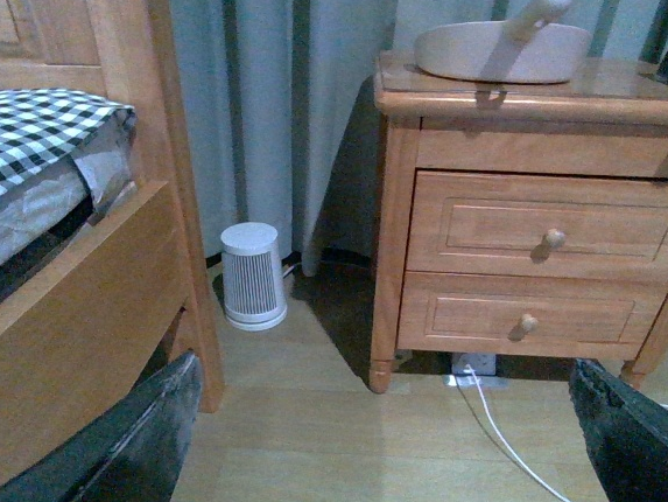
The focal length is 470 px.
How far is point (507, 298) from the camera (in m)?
0.685
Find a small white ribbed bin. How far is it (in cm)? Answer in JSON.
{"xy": [252, 265], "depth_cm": 86.5}
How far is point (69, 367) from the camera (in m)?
0.358
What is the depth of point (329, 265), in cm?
116.6
